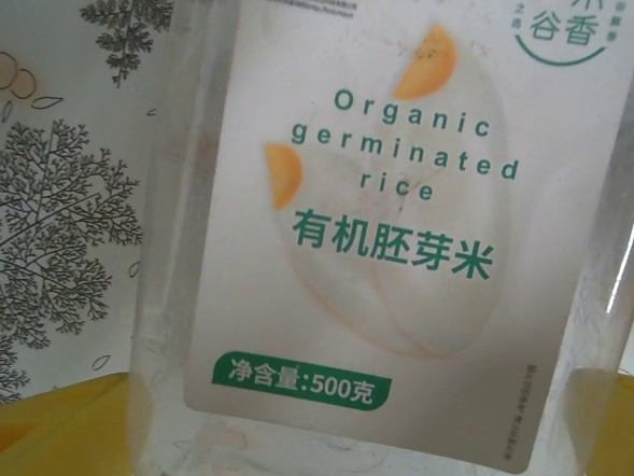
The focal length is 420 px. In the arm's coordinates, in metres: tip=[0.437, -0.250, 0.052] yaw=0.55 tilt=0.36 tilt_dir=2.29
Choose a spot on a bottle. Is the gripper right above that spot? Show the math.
Bottle: at (410, 180)
Going straight down, the gripper lands at: (356, 391)
Error right in the picture ≈ 0.011 m
Error up in the picture ≈ 0.045 m
Picture right, in the arm's axes = (cos(yaw), sin(yaw)) = (cos(0.55), sin(0.55)) = (0.853, 0.523)
Picture up, in the arm's axes = (-sin(yaw), cos(yaw)) = (-0.523, 0.853)
Move = error right × picture right + error up × picture up = 0.011 × (0.853, 0.523) + 0.045 × (-0.523, 0.853) = (-0.014, 0.044) m
Goal = tip + move = (0.437, -0.250) + (-0.014, 0.044) = (0.423, -0.206) m
Distance to move = √((-0.014)² + 0.044²) = 0.046 m
Lined up (within 0.02 m)? 0.046 ≥ 0.02, so no
